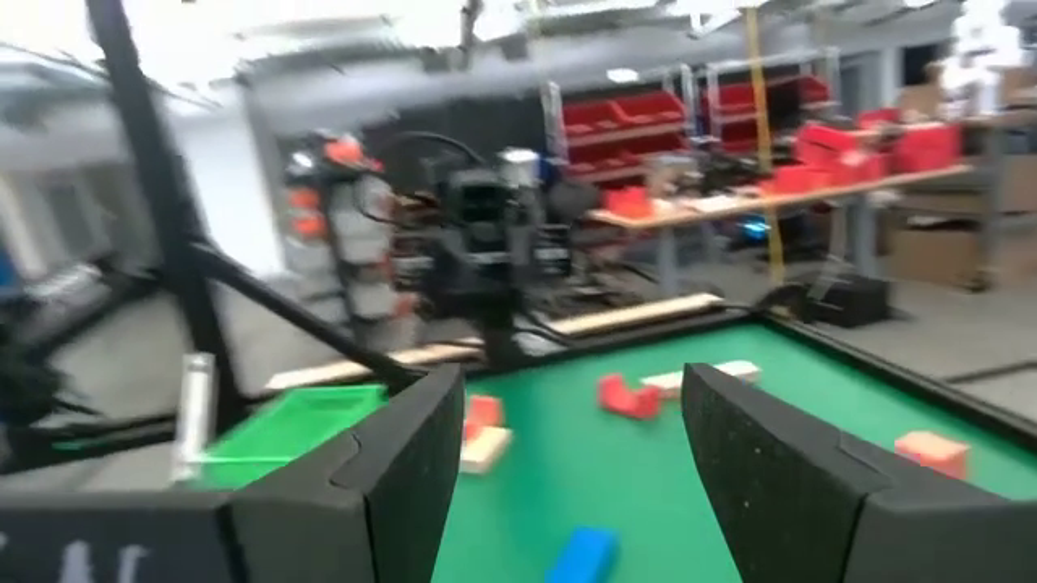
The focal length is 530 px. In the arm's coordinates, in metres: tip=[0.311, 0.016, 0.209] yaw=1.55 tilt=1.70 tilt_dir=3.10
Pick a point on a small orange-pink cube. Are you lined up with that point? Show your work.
Small orange-pink cube: pixel (942, 454)
Spot straight below the gripper: below the picture
Error right in the picture ≈ 0.251 m
Error up in the picture ≈ 0.223 m
Picture right, in the arm's axes = (cos(yaw), sin(yaw)) = (cos(1.55), sin(1.55)) = (0.021, 1.000)
Picture up, in the arm's axes = (-sin(yaw), cos(yaw)) = (-1.000, 0.021)
Move = error right · picture right + error up · picture up = 0.251 · (0.021, 1.000) + 0.223 · (-1.000, 0.021) = (-0.218, 0.256) m
New position = tip + move = (0.311, 0.016) + (-0.218, 0.256) = (0.093, 0.272) m
Distance to move = √((-0.218)² + 0.256²) = 0.336 m
Lined up (within 0.02 m)? 0.336 ≥ 0.02, so no
